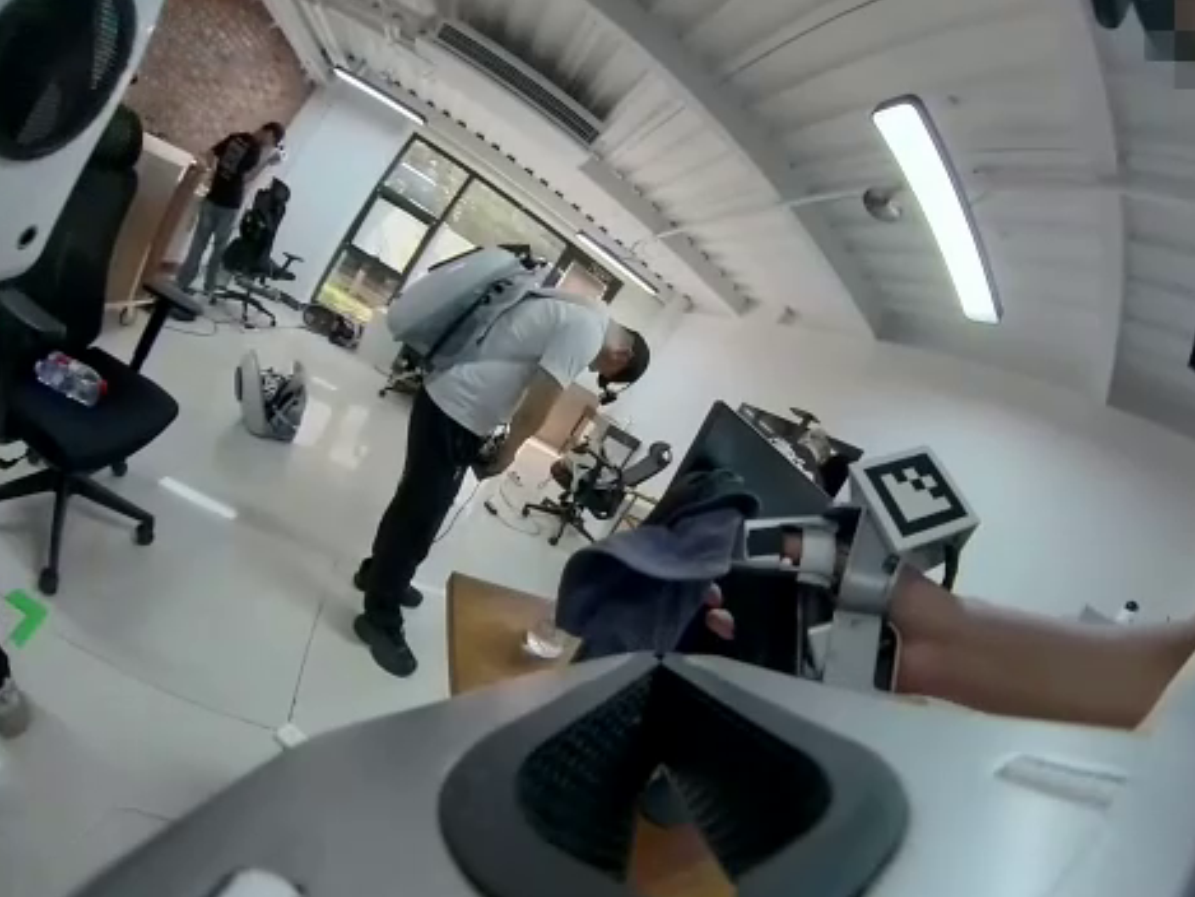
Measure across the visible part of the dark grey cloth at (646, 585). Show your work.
Real span ≈ 13.8 cm
Opposite edges: (575, 634), (758, 509)
Apparent span = √((758 − 575)² + (634 − 509)²) = 222 px
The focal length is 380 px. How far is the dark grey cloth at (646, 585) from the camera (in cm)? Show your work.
Depth = focal length × real span ÷ apparent span = 380 × 13.8 ÷ 222 = 23.6 cm
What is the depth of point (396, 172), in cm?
358.6
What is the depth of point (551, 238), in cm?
466.2
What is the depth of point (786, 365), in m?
3.393
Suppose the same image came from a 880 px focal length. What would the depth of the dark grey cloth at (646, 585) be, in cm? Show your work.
Depth = focal length × real span ÷ apparent span = 880 × 13.8 ÷ 222 = 54.7 cm
